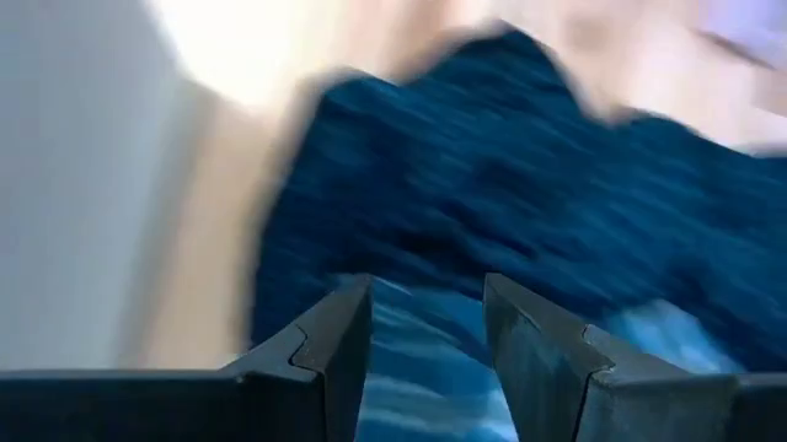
Operator: How far are the fingers' ends from the black garment at (460,178)? No need to be exact. Tell me briefly.
Robot: About 6 inches straight-line.
